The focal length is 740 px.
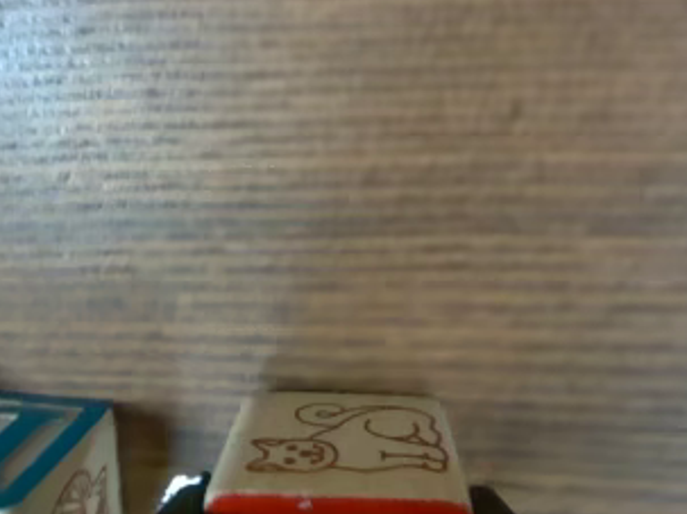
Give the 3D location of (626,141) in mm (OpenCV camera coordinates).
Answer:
(37, -15, 95)

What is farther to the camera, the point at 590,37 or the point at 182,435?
the point at 182,435

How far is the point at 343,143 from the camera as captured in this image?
10.0 centimetres

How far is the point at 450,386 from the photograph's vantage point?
0.354 feet

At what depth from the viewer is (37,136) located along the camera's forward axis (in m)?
0.107

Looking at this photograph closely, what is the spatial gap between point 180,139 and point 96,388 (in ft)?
0.142

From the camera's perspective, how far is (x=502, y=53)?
0.094 meters

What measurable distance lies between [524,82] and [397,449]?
50 mm

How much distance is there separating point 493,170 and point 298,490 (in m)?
0.048

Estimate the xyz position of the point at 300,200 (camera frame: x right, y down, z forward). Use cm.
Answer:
(-0.6, -0.8, 10.4)

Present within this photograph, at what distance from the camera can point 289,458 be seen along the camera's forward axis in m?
0.090

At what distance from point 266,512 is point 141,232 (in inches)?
1.85

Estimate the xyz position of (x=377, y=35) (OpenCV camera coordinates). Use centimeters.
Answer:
(0.4, -2.9, 9.5)

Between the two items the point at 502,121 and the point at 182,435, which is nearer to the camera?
the point at 502,121

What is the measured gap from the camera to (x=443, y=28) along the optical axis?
0.094 meters

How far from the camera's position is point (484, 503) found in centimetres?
8.6

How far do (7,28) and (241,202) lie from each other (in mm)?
41

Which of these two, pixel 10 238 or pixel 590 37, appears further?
pixel 10 238

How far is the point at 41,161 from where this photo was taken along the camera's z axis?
0.354 ft

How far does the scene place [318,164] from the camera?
0.102 m

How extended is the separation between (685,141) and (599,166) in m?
0.011
